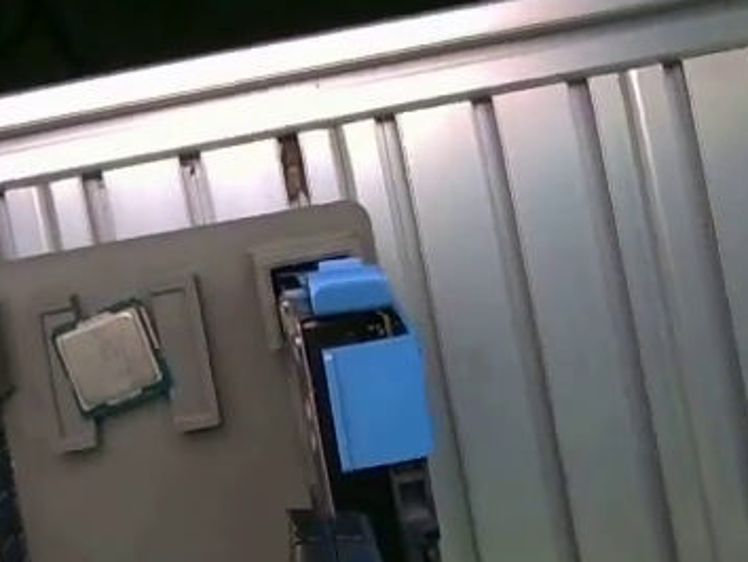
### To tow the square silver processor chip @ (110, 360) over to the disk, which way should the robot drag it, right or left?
right

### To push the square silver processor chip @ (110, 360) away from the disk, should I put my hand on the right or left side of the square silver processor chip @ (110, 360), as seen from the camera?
right

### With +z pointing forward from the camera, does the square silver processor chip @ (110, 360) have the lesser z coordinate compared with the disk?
no

